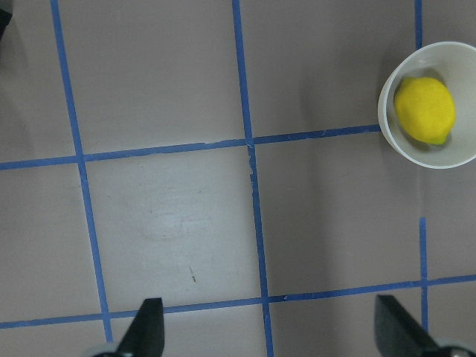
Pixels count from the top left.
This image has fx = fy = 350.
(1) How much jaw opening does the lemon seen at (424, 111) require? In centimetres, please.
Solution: 7.6 centimetres
